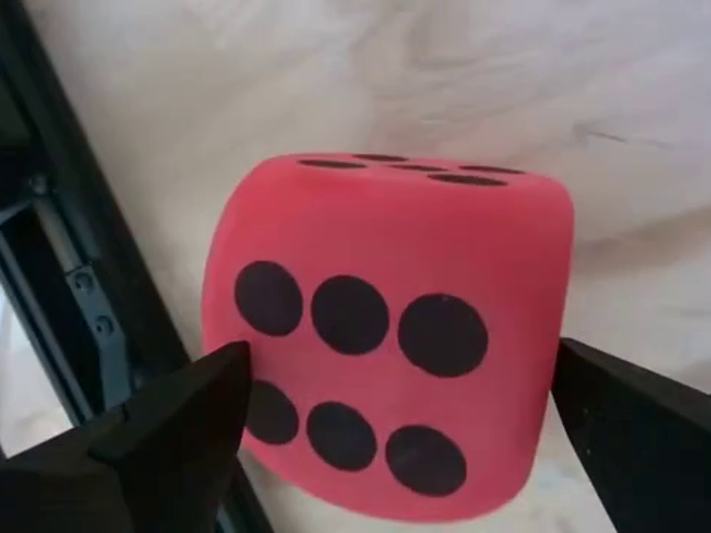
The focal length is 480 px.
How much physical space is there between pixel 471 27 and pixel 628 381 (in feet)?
0.39

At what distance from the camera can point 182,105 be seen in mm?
199

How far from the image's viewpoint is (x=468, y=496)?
98 mm

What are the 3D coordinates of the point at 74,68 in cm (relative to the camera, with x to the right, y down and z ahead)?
(-12.8, -9.0, 21.6)

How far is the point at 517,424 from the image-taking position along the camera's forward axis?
93mm

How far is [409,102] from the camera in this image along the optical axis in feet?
0.54

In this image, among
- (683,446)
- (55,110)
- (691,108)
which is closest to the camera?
(683,446)

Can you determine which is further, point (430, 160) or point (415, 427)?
point (430, 160)

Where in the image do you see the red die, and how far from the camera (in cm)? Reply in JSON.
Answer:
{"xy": [384, 333], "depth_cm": 9.7}

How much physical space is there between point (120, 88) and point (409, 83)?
13.1 centimetres

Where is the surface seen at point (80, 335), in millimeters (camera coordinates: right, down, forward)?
(-139, 35, 240)

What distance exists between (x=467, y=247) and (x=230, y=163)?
0.443ft

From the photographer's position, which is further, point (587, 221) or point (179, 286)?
point (179, 286)

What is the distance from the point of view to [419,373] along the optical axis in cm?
9.6

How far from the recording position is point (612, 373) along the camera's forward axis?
84 mm

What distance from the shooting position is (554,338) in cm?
9.3

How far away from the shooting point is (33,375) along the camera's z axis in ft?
0.98

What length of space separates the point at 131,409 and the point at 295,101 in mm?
136
